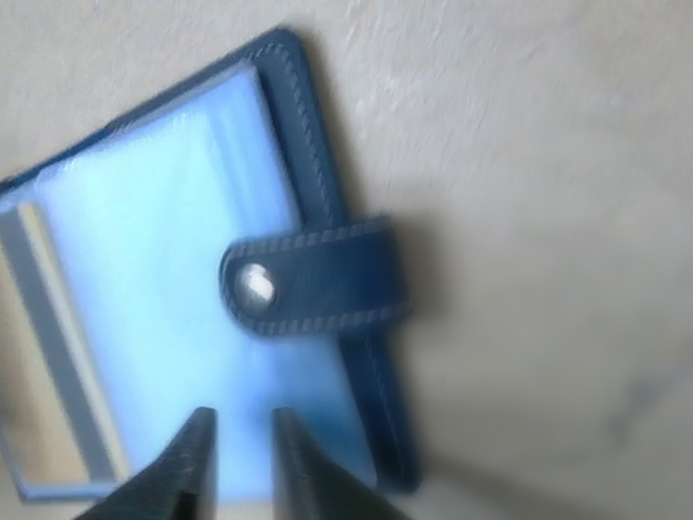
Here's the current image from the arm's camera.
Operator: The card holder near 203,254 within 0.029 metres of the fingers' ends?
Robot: Nope
